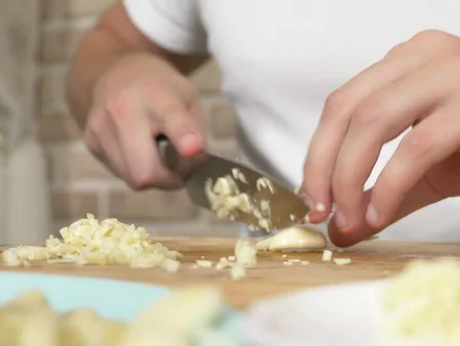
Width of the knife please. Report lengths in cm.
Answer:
approximately 3.7 cm
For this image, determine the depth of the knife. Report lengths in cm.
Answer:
approximately 85.4 cm
